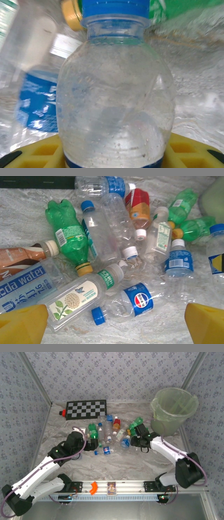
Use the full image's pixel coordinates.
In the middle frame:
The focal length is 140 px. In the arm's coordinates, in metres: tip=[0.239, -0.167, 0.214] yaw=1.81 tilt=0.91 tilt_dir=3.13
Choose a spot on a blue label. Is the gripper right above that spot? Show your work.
Blue label: at (141, 299)
Going straight down, the gripper lands at: (85, 319)
Error right in the image: about 0.092 m
Error up in the image: about 0.032 m
Image right, in the arm's axes = (cos(yaw), sin(yaw)) = (cos(1.81), sin(1.81)) = (-0.237, 0.972)
Image up, in the arm's axes = (-sin(yaw), cos(yaw)) = (-0.972, -0.237)
Move = error right * image right + error up * image up = 0.092 * (-0.237, 0.972) + 0.032 * (-0.972, -0.237) = (-0.053, 0.082) m
Goal = tip + move = (0.239, -0.167) + (-0.053, 0.082) = (0.186, -0.085) m
Distance to move = sqrt((-0.053)^2 + 0.082^2) = 0.098 m
Lined up (within 0.02 m)? 0.098 >= 0.02, so no
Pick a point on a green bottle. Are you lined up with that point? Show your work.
Green bottle: at (70, 235)
Going straight down, the gripper lands at: (85, 319)
Error right in the image: about -0.047 m
Error up in the image: about 0.141 m
Image right, in the arm's axes = (cos(yaw), sin(yaw)) = (cos(1.81), sin(1.81)) = (-0.237, 0.972)
Image up, in the arm's axes = (-sin(yaw), cos(yaw)) = (-0.972, -0.237)
Move = error right * image right + error up * image up = -0.047 * (-0.237, 0.972) + 0.141 * (-0.972, -0.237) = (-0.126, -0.079) m
Goal = tip + move = (0.239, -0.167) + (-0.126, -0.079) = (0.113, -0.246) m
Distance to move = sqrt((-0.126)^2 + (-0.079)^2) = 0.149 m
Lined up (within 0.02 m)? 0.149 >= 0.02, so no
